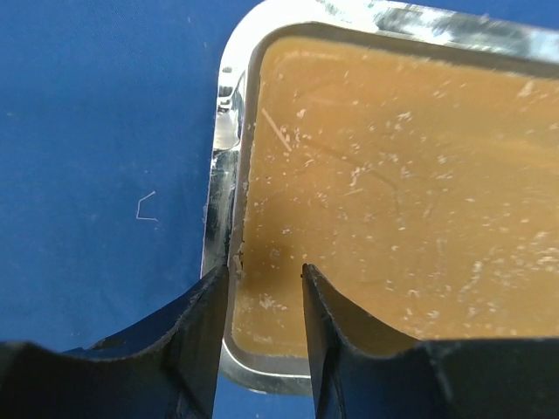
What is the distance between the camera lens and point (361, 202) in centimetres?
16.7

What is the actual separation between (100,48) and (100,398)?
0.150 metres

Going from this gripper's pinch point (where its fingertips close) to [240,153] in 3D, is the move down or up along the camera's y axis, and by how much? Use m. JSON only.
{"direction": "up", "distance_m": 0.051}

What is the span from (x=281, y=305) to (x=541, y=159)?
14.9 centimetres

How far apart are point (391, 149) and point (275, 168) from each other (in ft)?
0.185

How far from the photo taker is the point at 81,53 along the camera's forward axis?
5.79 inches

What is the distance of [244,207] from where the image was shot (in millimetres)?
162

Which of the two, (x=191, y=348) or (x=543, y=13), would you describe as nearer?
(x=191, y=348)

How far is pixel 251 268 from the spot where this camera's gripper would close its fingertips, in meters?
0.023

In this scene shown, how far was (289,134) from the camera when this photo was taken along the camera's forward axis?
15.9 cm

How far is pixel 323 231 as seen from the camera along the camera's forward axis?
0.168 m

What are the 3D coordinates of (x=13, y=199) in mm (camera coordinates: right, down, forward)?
(-126, -6, 156)

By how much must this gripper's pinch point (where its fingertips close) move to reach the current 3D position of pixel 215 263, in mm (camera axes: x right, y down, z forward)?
(-24, -1, 11)

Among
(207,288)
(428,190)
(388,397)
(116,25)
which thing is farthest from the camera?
(428,190)

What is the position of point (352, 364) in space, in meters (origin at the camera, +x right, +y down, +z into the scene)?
(0.010, 0.023, 0.051)

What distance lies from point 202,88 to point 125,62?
35mm

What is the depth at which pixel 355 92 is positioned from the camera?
0.157 meters

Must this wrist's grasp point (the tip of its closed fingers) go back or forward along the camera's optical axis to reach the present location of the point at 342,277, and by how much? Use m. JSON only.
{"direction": "forward", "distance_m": 0.025}

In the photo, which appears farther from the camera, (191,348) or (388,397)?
(191,348)

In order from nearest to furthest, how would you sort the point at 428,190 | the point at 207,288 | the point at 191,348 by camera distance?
1. the point at 191,348
2. the point at 207,288
3. the point at 428,190

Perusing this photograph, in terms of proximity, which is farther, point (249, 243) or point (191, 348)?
point (249, 243)

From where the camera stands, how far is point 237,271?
0.167 m

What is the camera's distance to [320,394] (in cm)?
8.9

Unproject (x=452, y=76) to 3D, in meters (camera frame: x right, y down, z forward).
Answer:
(0.079, -0.064, 0.158)

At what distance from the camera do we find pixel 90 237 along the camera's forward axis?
6.36 inches

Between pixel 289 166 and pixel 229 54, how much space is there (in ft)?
0.180

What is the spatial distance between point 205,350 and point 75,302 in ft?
0.351
